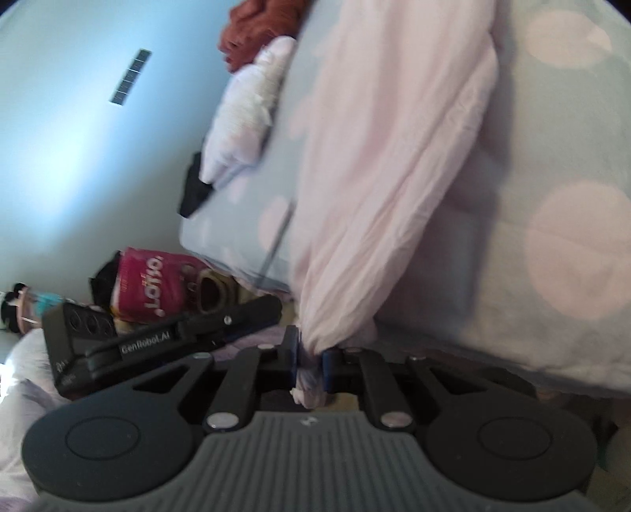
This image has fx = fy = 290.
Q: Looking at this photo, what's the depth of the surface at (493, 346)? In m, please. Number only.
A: 0.146
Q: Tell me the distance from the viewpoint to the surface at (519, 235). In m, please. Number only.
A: 0.131
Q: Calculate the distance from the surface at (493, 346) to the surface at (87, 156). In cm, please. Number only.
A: 191.7
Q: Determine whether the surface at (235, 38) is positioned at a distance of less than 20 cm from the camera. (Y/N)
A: N
